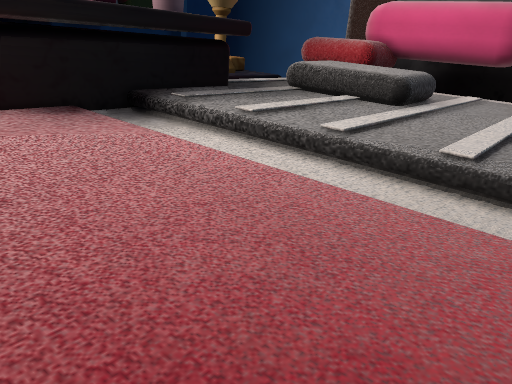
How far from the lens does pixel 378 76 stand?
3.737ft

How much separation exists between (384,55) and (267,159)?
1162 mm

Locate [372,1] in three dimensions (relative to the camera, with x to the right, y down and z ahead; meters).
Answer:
(0.639, -1.045, 2.242)

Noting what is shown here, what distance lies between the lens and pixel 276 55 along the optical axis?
11.023 feet

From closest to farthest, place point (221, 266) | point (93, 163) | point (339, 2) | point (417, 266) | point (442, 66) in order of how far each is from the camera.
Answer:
point (221, 266) → point (417, 266) → point (93, 163) → point (442, 66) → point (339, 2)

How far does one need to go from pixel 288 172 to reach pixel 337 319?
32.3 centimetres

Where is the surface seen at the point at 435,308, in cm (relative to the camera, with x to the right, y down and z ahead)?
(12.9, 8.4, 29.4)

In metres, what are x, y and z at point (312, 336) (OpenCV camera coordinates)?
(0.035, 0.091, 0.256)

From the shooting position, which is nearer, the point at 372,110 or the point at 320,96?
the point at 372,110

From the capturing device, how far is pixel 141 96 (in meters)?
1.001

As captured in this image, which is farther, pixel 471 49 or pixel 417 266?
pixel 471 49

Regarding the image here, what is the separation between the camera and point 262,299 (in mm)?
289

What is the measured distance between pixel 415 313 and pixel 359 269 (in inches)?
2.42

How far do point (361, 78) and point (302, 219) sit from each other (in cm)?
85.3

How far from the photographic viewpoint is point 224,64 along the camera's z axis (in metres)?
1.263

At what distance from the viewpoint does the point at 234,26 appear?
119.7 centimetres

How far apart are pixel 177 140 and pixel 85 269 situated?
42.1 cm

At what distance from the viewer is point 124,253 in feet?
1.096

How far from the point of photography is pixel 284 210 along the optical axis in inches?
17.53

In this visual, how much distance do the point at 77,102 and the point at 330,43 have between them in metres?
1.078

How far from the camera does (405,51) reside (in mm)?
1636

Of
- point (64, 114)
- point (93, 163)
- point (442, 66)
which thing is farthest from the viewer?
point (442, 66)

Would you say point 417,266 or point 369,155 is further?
point 369,155
